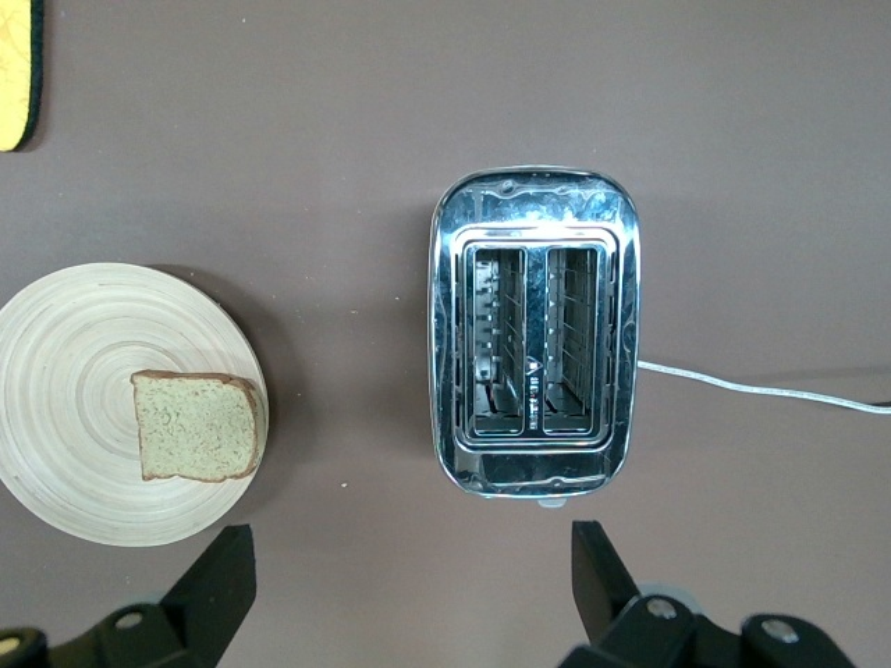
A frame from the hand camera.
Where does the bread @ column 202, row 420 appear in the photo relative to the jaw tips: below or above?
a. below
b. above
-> b.
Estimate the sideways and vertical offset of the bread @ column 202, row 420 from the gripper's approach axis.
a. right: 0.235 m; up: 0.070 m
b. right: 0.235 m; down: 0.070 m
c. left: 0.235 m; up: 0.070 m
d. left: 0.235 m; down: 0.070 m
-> d.
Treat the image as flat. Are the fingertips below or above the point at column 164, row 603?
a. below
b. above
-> b.
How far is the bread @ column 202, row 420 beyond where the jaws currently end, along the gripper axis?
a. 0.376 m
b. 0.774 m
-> a.
